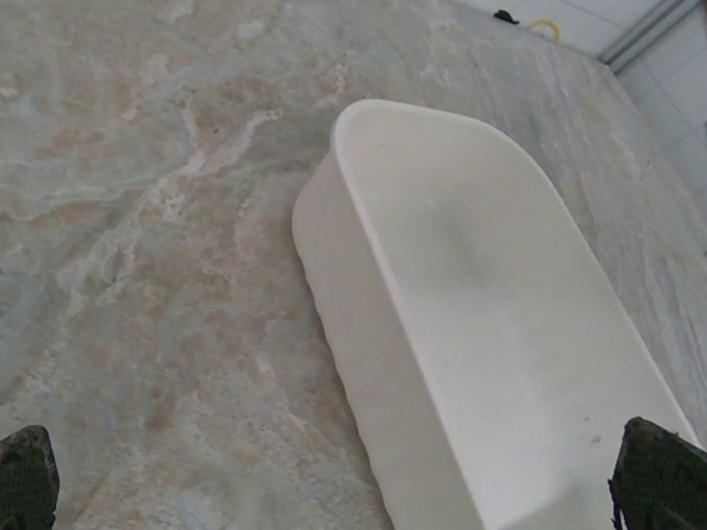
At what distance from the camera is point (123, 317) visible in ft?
0.744

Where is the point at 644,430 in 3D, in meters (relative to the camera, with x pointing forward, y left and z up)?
(0.090, -0.044, -0.025)

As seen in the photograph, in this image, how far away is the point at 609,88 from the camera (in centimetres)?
75.4

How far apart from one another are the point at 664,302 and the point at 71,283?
48.2cm

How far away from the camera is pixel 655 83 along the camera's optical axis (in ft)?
2.761

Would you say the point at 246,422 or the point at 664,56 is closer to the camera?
the point at 246,422

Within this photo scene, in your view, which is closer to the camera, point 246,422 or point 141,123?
point 246,422

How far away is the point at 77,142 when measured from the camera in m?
0.255

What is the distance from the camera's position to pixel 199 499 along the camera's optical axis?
0.685 ft

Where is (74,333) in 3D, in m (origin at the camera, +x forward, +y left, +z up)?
(0.212, 0.104, -0.026)

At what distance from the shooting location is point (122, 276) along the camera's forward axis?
0.235m

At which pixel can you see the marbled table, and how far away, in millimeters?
[77,194], 242 millimeters

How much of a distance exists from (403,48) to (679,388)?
0.345m

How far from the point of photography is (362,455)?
258mm

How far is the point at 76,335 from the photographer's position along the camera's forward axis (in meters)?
0.212

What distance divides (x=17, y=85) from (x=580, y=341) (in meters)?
0.317

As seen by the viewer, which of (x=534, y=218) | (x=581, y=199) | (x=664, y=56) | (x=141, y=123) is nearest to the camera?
(x=141, y=123)

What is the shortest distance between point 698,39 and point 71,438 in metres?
0.904
